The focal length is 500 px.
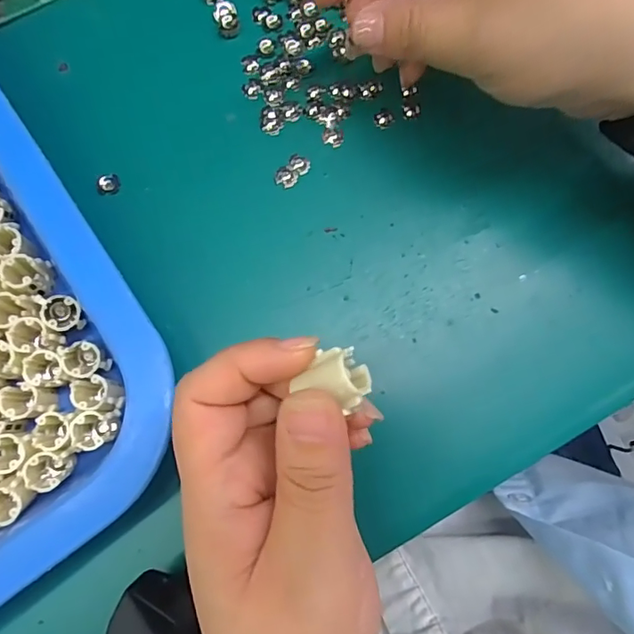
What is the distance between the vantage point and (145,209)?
0.759ft

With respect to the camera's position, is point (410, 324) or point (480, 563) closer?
point (410, 324)

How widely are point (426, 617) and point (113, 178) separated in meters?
0.26

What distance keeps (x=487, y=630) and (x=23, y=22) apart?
1.193 ft

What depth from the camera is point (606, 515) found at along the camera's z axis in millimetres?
241

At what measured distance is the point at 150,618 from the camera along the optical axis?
0.16m

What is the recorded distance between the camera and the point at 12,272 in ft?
0.66

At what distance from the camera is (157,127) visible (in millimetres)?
242

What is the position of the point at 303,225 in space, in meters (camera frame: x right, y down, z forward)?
(-0.006, -0.042, 0.231)

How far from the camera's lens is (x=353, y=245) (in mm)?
230

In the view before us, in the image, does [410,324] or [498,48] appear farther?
[410,324]

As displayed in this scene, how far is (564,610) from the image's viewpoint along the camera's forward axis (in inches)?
8.29

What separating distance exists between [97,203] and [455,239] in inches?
6.53

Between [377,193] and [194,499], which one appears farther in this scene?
[377,193]

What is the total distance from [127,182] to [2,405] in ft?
0.36

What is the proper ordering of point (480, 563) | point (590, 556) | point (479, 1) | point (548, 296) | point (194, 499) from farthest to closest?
1. point (480, 563)
2. point (548, 296)
3. point (590, 556)
4. point (479, 1)
5. point (194, 499)

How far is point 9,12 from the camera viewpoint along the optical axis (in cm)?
25.1

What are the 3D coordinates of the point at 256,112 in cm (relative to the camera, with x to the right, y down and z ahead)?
(-3.0, -9.9, 24.2)

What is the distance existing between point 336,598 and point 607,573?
0.387ft

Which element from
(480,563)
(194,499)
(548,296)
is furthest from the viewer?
(480,563)

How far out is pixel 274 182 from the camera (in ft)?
0.77

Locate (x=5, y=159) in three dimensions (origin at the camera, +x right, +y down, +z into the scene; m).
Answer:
(-0.120, -0.061, 0.193)

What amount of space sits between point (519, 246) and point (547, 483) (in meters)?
0.14
